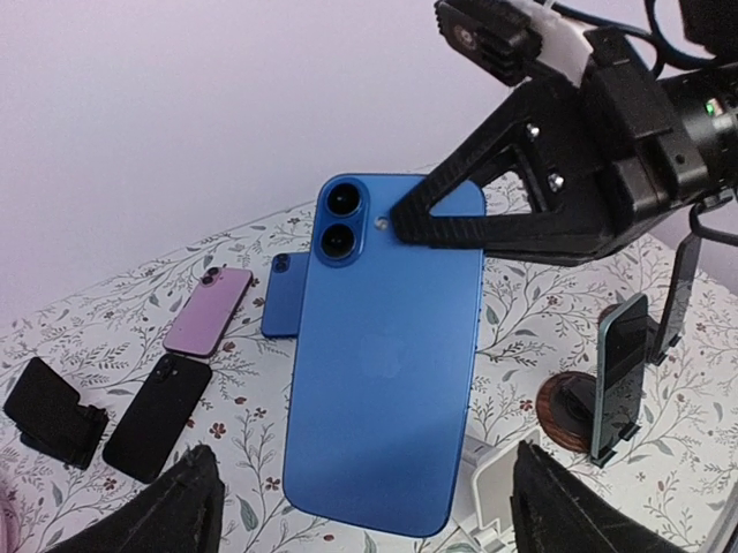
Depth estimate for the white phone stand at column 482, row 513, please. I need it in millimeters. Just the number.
228
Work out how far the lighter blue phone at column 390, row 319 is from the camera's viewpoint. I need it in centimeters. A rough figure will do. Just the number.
15
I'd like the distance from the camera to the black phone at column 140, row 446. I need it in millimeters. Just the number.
314
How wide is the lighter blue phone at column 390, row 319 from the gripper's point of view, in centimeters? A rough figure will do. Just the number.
7
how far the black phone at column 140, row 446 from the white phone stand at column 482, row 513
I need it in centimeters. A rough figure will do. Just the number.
31
